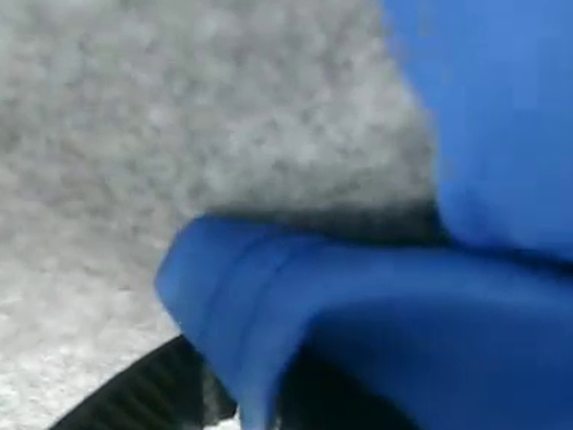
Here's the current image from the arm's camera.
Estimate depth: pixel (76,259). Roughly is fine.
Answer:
12 centimetres
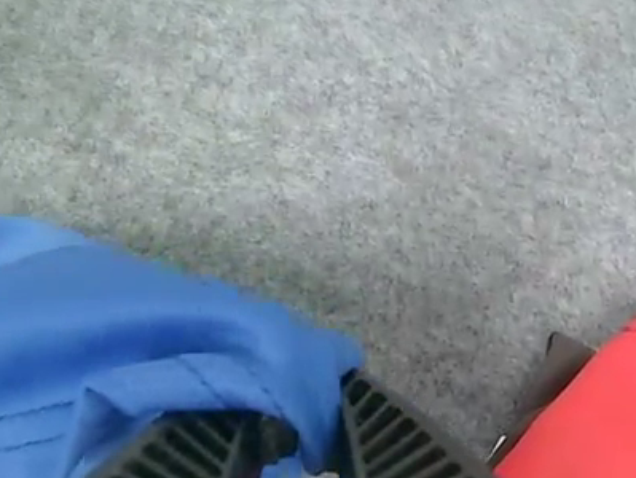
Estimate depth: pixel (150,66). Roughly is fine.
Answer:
30 centimetres
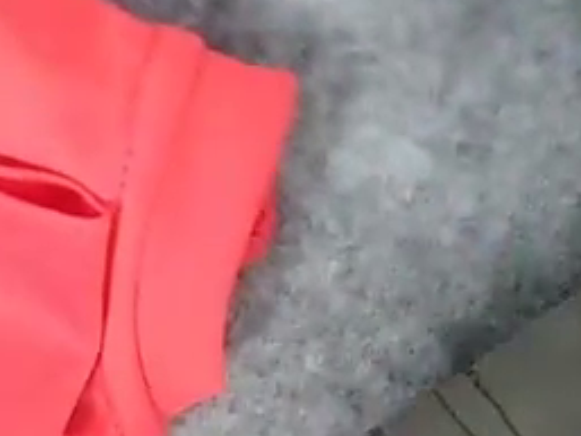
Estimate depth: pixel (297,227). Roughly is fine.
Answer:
21 centimetres
